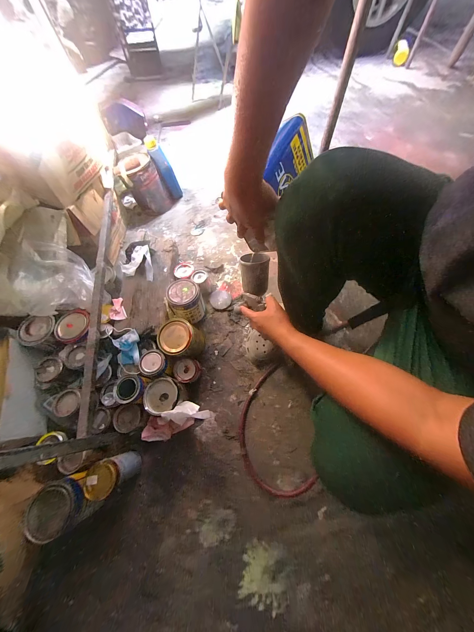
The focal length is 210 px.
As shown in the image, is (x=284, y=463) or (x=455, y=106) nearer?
(x=284, y=463)

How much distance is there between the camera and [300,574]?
479 millimetres

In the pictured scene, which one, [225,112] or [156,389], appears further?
[225,112]

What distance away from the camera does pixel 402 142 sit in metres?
1.163

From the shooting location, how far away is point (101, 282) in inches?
24.95

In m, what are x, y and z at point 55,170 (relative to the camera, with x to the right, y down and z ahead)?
(-0.529, -0.426, 0.602)

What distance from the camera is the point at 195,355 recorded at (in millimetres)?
682

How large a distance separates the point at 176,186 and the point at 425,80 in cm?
187.7

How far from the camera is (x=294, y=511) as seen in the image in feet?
1.673

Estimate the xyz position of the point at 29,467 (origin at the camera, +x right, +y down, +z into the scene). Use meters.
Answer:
(-0.519, 0.380, 0.516)

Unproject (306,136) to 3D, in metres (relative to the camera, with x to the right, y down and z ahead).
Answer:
(0.156, -0.404, 0.463)

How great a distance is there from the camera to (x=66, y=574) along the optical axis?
420mm

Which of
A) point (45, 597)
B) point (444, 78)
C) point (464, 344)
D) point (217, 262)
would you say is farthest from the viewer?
point (444, 78)

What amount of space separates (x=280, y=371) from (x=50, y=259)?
2.642 ft

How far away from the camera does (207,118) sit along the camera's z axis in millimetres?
1423

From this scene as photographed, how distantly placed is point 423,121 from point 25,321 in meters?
2.162

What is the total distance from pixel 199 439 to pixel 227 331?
335 mm

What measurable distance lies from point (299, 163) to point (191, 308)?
0.464 metres

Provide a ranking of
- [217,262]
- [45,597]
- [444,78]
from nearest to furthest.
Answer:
[45,597] → [217,262] → [444,78]

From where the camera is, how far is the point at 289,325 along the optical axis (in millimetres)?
432

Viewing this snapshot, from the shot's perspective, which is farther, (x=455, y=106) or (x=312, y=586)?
(x=455, y=106)

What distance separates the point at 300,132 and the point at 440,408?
0.552 m

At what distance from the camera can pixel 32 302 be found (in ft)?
1.921
